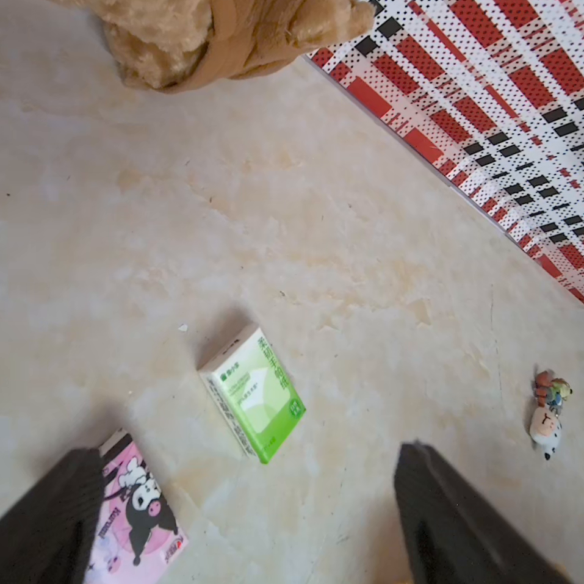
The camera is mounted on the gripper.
(1) Say which is more distant from the camera: the green pack near column 253, row 389 or the pink pack near column 138, row 514.
Solution: the green pack
(2) how wide would u say the green pack near column 253, row 389 is
Solution: 6 centimetres
